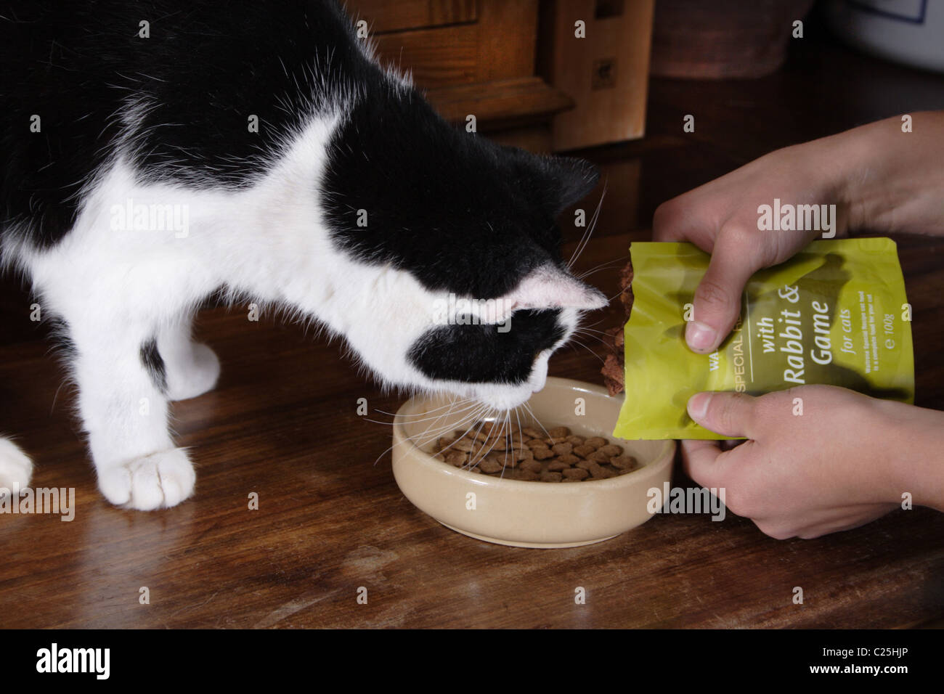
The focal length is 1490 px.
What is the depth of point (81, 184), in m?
0.715
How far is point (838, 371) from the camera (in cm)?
69.9
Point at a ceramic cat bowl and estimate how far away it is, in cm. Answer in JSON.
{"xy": [521, 496], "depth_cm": 67.3}
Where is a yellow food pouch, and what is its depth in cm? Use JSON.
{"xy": [768, 335], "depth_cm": 69.9}
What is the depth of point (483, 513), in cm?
68.5
